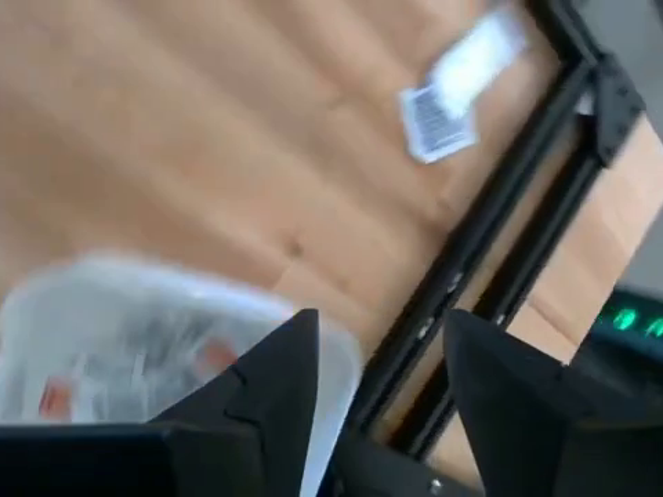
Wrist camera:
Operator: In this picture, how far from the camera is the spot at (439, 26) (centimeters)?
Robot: Estimated at 28.5 cm.
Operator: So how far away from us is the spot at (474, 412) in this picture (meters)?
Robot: Close to 0.086 m.
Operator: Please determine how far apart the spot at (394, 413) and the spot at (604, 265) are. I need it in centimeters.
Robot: Around 24.9 cm, point to point.
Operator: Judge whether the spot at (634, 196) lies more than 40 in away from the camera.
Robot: No.
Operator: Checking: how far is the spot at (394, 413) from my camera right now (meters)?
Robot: Roughly 0.324 m from the viewpoint.
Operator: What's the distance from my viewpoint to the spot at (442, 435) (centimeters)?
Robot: About 34.7 cm from the camera.
